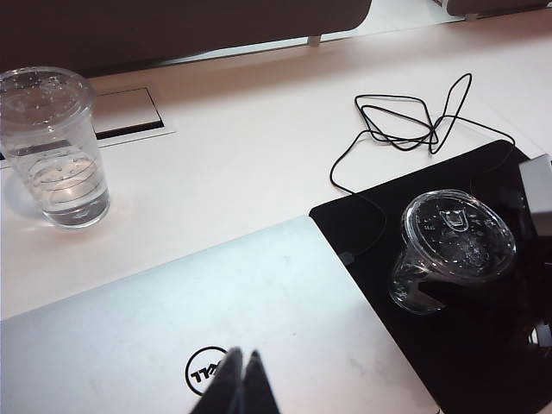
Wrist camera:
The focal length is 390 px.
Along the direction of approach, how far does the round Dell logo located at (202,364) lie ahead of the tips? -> 6.4 inches
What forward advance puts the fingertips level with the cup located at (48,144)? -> 9.7 inches
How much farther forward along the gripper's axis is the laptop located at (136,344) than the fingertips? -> 6.8 inches
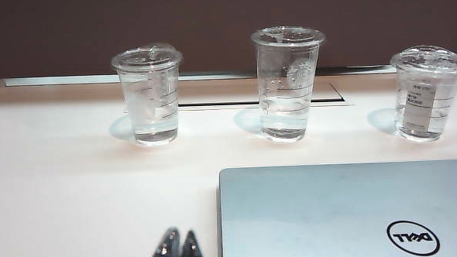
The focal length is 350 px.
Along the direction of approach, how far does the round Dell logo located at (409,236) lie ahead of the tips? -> 5.8 inches
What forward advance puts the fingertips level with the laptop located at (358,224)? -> 6.4 inches
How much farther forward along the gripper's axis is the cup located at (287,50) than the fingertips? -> 13.7 inches
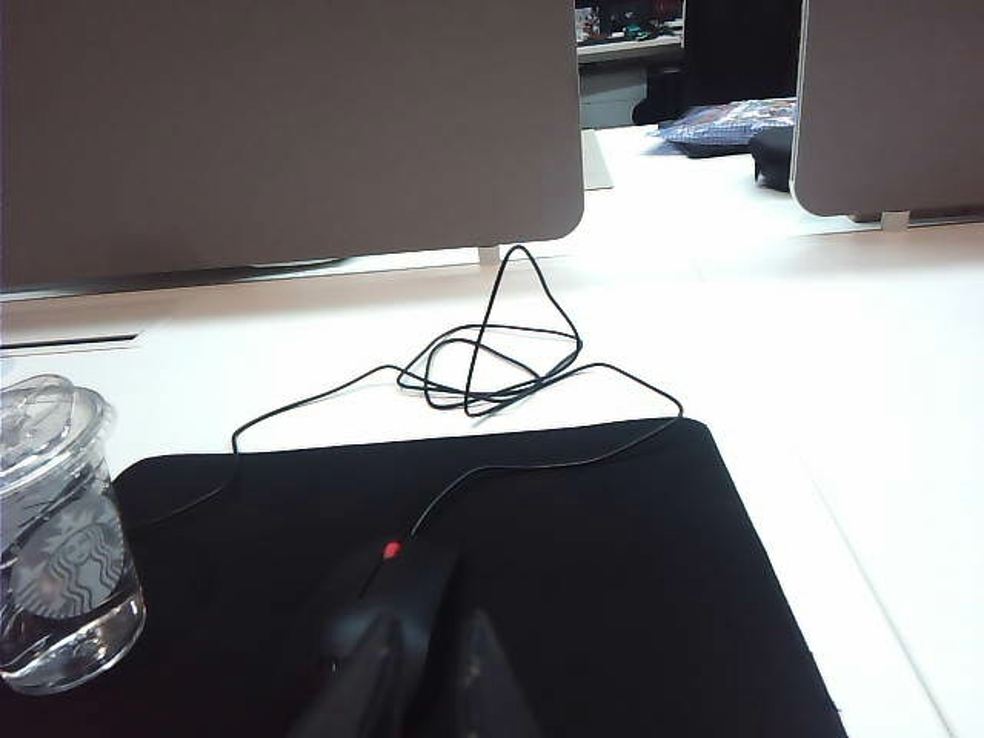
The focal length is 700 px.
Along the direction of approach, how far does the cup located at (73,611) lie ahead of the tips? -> 4.8 inches
